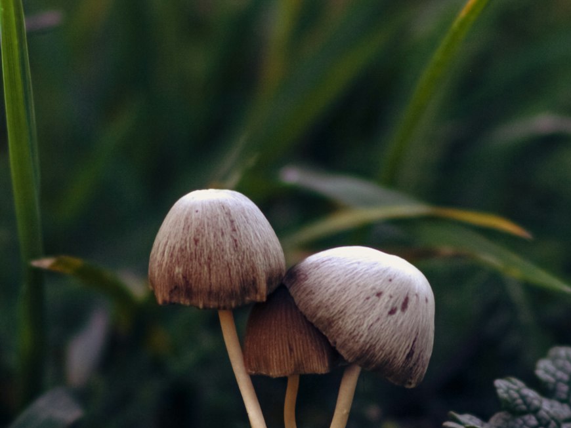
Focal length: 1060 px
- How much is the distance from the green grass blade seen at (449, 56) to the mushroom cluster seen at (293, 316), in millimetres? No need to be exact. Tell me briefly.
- About 82mm.
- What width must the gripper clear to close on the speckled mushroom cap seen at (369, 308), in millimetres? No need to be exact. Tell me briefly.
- Approximately 26mm.
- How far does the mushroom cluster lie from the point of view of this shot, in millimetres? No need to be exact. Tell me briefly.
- Around 179mm.
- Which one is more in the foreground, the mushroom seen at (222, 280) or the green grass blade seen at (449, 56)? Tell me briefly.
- I'd say the mushroom.
